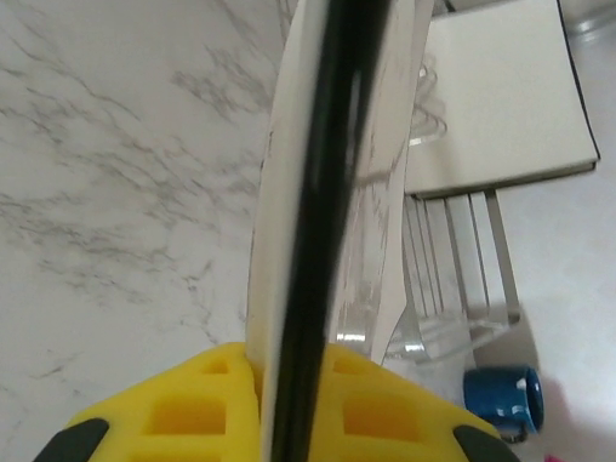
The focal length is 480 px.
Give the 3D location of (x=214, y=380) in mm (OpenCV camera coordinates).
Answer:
(-15, 23, 74)

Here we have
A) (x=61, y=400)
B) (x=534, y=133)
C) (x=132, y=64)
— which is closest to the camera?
(x=61, y=400)

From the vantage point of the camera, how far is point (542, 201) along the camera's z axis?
76.5 centimetres

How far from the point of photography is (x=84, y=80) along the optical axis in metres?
0.278

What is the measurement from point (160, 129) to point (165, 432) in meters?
0.287

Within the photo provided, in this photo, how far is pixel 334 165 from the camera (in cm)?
4.6

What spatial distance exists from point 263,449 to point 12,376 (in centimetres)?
21.5

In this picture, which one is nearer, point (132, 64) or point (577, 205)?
point (132, 64)

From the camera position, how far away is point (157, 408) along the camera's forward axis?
6.7cm

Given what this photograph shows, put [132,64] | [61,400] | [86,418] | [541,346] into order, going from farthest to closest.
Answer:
[541,346] > [132,64] > [61,400] > [86,418]

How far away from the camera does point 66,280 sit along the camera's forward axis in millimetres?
248

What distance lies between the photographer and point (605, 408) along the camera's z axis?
2.344 ft

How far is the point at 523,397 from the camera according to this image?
647 mm

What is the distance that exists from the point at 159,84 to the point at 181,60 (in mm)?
35

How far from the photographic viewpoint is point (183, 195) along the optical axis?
0.328 m

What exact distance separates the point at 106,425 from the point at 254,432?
2.0cm

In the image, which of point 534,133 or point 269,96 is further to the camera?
point 534,133

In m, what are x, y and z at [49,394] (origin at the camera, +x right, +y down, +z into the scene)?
(-0.130, 0.082, 0.230)

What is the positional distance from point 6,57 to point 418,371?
52.7 centimetres

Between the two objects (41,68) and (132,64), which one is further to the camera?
(132,64)

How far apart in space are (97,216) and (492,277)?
2.247 ft

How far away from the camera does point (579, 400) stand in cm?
73.4

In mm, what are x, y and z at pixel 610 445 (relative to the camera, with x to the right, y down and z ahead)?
(434, 309, 711)
